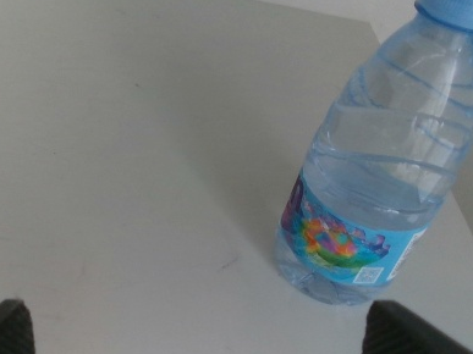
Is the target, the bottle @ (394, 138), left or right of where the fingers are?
right
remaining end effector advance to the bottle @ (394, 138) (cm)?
12.1
